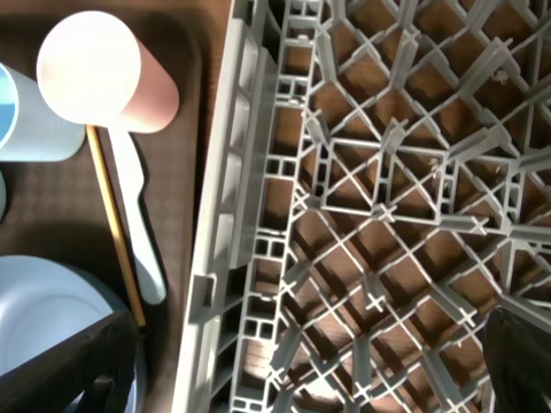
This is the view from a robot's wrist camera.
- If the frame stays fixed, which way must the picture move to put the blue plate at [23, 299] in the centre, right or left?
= right
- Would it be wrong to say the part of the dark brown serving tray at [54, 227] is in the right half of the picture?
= yes
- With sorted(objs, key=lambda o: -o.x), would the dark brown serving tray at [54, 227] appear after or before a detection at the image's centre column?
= after
